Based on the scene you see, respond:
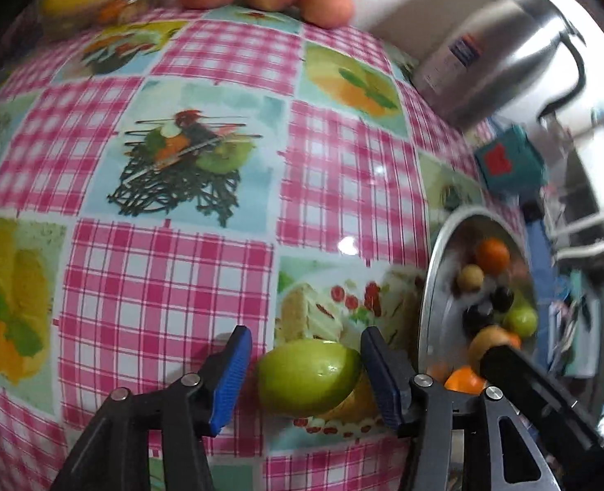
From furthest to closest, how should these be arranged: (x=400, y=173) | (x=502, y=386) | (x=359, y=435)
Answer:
(x=400, y=173) > (x=359, y=435) > (x=502, y=386)

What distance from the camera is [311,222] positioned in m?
0.154

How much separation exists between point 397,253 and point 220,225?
12.1 cm

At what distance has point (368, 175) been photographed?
0.595 feet

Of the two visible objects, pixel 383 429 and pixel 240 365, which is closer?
pixel 240 365

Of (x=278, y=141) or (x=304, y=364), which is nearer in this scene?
(x=304, y=364)

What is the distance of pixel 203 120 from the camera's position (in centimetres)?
14.8

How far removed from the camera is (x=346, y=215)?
165 mm

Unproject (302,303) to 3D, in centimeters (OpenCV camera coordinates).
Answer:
(0.0, 3.2, 13.8)

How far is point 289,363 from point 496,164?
0.335 meters

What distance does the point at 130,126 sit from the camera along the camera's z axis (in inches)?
5.08

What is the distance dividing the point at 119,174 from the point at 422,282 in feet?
0.723

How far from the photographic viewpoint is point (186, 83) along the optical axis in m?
0.151

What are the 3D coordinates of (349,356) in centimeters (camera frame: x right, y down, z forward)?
(2.1, 4.9, 10.2)

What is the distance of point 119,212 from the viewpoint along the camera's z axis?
115 millimetres

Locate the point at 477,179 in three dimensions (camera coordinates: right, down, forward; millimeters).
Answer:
(221, -89, 257)

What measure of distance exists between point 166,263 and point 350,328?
11.1 centimetres

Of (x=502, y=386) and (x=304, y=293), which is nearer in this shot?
(x=502, y=386)

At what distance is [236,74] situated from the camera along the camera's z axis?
0.167 meters

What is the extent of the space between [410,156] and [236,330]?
206mm

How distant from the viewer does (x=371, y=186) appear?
179 millimetres

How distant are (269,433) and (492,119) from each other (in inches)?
26.33

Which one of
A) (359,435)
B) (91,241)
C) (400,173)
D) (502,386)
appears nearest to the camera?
(502,386)
